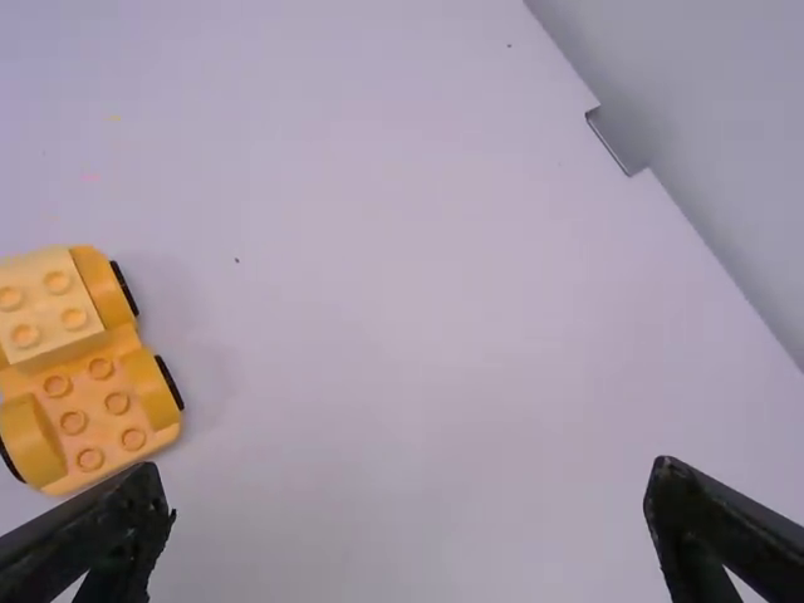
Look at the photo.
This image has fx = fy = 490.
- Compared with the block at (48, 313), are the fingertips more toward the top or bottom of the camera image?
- Bottom.
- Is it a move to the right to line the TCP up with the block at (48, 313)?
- No.
